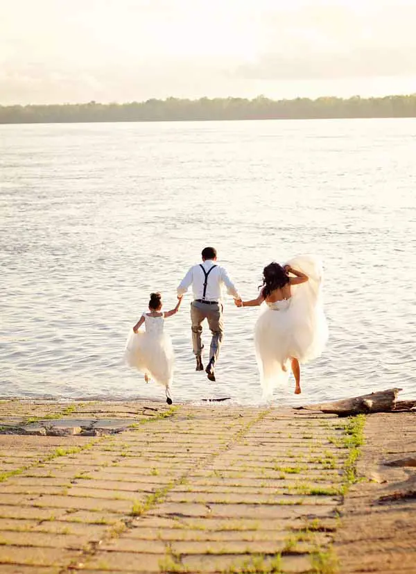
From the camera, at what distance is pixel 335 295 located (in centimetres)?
2512

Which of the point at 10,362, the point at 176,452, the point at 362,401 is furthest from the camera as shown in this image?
the point at 10,362

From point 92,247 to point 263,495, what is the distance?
2903cm

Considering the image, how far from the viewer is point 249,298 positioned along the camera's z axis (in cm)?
2486

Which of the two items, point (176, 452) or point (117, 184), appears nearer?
point (176, 452)

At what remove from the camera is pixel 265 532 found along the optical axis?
5.62m

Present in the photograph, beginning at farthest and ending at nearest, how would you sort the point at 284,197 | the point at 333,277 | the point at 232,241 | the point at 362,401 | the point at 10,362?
1. the point at 284,197
2. the point at 232,241
3. the point at 333,277
4. the point at 10,362
5. the point at 362,401

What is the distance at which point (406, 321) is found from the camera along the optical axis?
70.6 ft

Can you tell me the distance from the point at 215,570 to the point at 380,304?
1939 cm

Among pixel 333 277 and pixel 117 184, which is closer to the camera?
pixel 333 277

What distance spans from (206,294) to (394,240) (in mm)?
25554

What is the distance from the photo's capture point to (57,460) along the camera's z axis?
26.1 ft

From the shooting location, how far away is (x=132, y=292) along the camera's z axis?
84.2ft

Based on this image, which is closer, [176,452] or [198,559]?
[198,559]

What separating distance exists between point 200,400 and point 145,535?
9.68 metres

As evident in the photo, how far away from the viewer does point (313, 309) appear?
12.3m

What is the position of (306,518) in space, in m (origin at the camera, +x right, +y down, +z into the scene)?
(0.70, 1.65, 5.88)

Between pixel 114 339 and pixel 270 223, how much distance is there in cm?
2379

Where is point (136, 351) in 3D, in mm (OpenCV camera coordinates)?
(-1131, 1016, 13039)

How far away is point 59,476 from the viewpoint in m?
7.21

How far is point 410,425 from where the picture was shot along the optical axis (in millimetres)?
10094

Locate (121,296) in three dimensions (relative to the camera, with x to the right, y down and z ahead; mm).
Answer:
(-2616, 294, 25078)

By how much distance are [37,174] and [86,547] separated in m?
71.8
